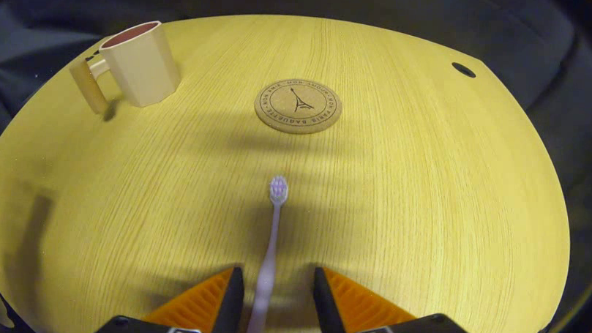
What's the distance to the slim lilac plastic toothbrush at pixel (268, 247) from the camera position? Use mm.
~160 millimetres
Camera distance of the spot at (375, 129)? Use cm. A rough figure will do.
~24 centimetres
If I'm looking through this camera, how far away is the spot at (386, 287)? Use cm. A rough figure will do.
~15 centimetres
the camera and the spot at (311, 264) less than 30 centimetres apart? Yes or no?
Yes
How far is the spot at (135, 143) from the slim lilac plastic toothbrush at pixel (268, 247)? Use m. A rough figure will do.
~0.19 metres
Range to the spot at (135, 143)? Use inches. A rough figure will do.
~8 inches
